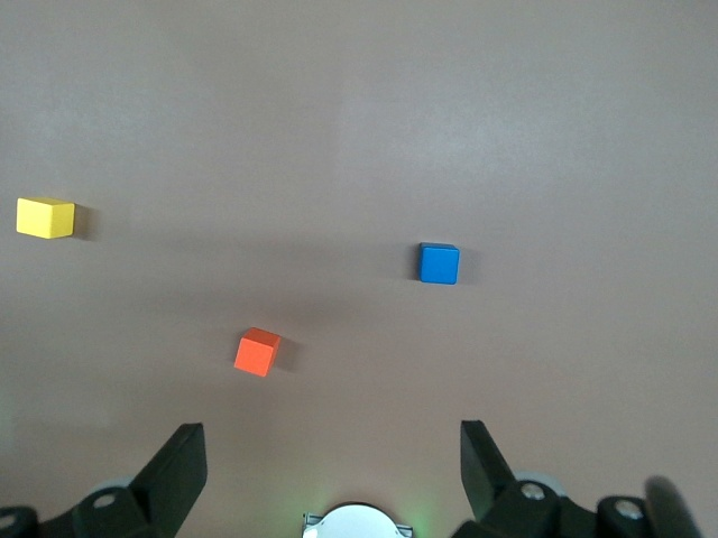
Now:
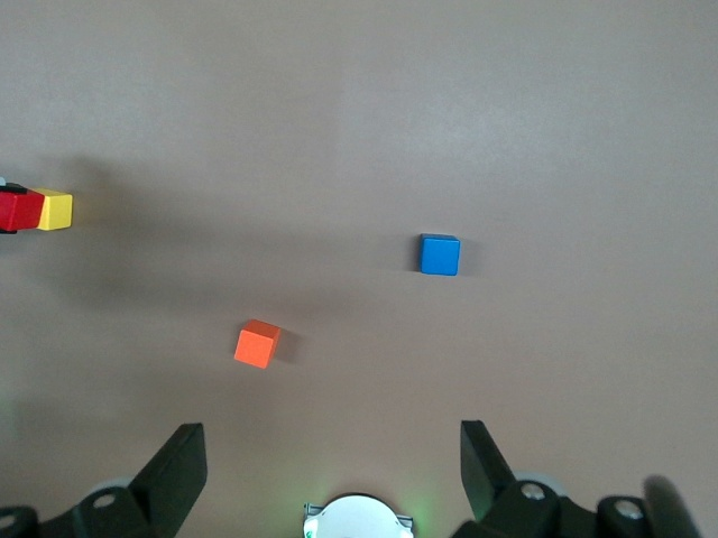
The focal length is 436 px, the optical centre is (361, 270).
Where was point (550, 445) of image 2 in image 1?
[550, 454]
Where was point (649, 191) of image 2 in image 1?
[645, 200]
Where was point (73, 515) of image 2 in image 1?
on the gripper
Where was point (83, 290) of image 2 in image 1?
[84, 298]
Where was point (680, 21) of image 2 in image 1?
[674, 35]
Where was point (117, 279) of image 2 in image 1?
[117, 287]
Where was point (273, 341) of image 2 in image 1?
[273, 349]
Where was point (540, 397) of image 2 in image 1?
[539, 405]
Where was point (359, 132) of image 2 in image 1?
[359, 142]
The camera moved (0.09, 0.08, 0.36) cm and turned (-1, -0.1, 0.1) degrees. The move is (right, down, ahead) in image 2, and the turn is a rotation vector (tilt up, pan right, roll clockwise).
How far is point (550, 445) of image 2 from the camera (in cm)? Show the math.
Match in image 1: (550, 454)
Lens distortion: small
With the camera's turn undone = (550, 454) rotated by (1, 0.1, -0.1) degrees = (550, 445)
Parallax in x = 550 - 550 = 0 px, too small to triangulate
Estimated depth: about 69.4 cm
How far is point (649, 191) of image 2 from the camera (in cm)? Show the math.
Match in image 1: (645, 200)
Lens distortion: small
With the camera's turn undone = (645, 200) rotated by (1, 0.1, -0.1) degrees = (647, 192)
Parallax in x = 647 - 649 = -2 px, too small to triangulate
Estimated depth: about 60.1 cm
